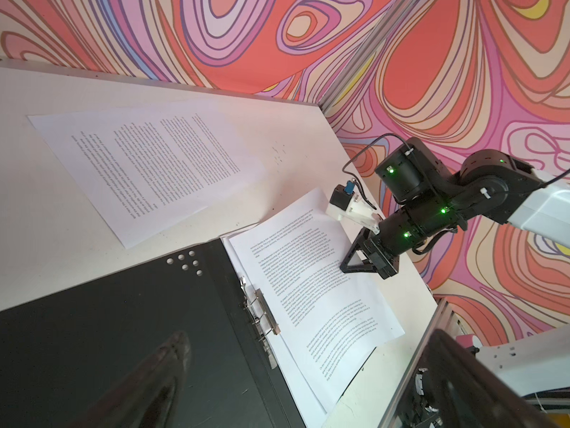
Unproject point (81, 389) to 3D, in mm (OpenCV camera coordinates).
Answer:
(-202, 163, 263)

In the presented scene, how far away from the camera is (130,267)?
332mm

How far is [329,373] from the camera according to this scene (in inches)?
15.83

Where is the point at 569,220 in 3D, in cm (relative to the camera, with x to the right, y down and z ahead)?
(32.9, 0.7, 24.7)

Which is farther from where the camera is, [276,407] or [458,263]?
[458,263]

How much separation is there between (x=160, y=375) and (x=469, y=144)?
752mm

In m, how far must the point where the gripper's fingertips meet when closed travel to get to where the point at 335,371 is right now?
0.38

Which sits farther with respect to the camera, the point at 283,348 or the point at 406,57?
the point at 406,57

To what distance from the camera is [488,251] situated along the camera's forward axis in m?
0.59

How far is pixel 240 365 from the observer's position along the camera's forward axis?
0.34 m

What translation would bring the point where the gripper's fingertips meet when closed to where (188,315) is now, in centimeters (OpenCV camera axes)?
(-13.5, 7.8, 24.3)

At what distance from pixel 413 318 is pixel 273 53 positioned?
0.71 metres

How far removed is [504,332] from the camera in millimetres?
605

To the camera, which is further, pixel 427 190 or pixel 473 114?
pixel 473 114

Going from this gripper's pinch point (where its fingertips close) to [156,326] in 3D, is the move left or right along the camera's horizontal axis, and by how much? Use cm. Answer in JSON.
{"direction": "left", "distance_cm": 16.6}

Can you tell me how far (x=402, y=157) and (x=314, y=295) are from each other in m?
0.28

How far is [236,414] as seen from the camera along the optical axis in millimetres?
315

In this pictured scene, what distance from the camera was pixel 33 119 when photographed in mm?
355

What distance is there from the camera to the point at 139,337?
0.30m

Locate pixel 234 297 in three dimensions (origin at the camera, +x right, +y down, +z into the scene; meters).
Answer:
(-0.075, 0.120, 0.380)

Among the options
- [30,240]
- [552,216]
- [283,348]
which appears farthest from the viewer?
[283,348]

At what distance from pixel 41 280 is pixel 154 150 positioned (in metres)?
0.22

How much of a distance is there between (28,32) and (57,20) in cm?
4.1

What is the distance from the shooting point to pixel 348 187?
39.5cm

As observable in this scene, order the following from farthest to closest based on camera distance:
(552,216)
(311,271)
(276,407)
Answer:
(311,271), (276,407), (552,216)

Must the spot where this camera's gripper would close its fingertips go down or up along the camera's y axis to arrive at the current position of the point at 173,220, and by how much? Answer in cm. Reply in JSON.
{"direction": "up", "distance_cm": 4.0}

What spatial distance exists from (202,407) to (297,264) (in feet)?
0.80
